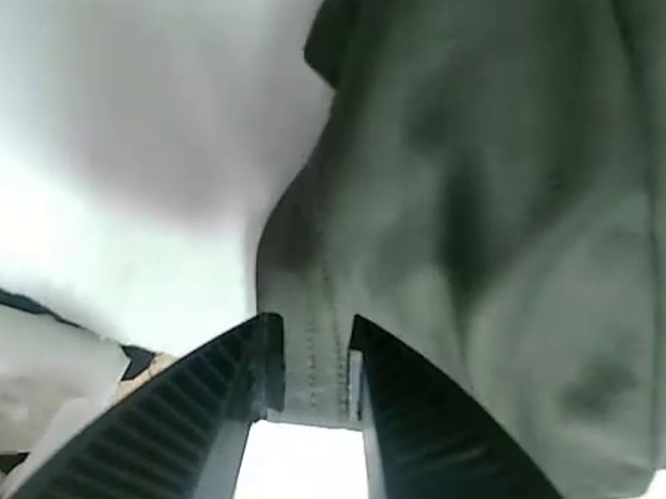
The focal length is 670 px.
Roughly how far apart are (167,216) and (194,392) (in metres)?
0.046

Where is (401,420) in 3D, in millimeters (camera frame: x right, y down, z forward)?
(10, 26, 101)

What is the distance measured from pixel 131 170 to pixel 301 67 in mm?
42

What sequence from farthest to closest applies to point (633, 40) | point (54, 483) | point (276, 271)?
point (276, 271)
point (633, 40)
point (54, 483)

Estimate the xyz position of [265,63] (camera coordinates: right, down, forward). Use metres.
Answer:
(-0.012, -0.033, 0.119)

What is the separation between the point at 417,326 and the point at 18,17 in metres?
0.097

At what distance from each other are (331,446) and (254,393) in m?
0.059

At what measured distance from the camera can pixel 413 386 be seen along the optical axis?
0.110m

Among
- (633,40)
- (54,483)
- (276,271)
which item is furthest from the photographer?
(276,271)

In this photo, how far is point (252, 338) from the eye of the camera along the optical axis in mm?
125

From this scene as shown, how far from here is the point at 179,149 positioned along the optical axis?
131 millimetres

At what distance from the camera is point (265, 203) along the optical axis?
13.5cm

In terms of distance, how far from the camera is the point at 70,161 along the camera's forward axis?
13.6 centimetres

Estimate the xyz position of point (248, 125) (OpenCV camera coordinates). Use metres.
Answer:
(-0.016, -0.023, 0.126)

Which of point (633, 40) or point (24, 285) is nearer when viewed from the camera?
point (633, 40)

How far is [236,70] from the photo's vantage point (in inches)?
4.75

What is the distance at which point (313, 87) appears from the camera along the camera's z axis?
0.394ft

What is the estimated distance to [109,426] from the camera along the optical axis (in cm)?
9.8

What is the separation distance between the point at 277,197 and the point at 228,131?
0.64 inches

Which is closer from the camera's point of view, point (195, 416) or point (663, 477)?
point (195, 416)

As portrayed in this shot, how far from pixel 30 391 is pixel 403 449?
0.324 feet

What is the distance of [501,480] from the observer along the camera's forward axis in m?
0.089
